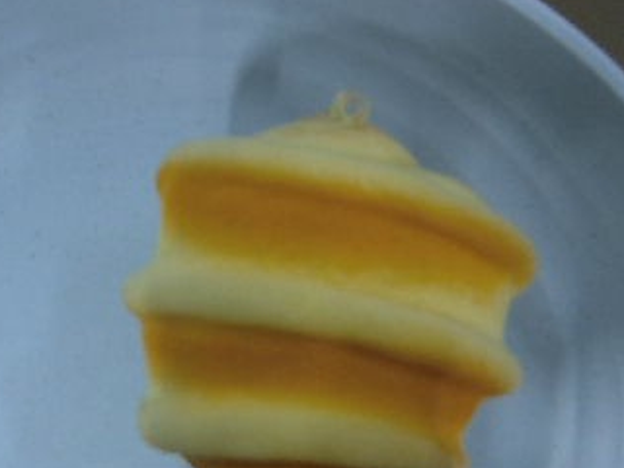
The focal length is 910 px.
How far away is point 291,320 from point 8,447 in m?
0.10

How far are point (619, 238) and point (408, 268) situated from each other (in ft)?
0.21

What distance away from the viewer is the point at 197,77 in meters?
0.17

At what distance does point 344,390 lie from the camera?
0.12 meters

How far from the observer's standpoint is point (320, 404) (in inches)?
4.64

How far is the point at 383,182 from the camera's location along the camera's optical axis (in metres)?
0.12

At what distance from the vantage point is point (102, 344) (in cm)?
18.0

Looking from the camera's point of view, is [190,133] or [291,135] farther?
[190,133]

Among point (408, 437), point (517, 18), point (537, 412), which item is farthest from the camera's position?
point (537, 412)

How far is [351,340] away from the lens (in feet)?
0.39

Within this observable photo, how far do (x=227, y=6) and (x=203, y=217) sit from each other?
53mm

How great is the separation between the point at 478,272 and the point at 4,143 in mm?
95

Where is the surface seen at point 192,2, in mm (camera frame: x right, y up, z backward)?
(-21, 41, -159)

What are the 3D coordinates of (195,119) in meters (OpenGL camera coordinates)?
(-0.022, 0.021, -0.168)

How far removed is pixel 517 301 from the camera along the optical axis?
0.568ft

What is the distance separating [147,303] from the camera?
4.90 inches

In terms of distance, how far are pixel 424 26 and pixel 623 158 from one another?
0.139 ft

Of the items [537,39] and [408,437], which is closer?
[408,437]

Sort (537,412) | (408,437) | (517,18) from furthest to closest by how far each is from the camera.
(537,412) → (517,18) → (408,437)

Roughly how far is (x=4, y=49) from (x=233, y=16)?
4.2 centimetres

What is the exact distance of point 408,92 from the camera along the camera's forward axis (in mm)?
166

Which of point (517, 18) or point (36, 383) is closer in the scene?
point (517, 18)

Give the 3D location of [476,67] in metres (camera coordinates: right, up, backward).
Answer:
(0.029, 0.030, -0.164)
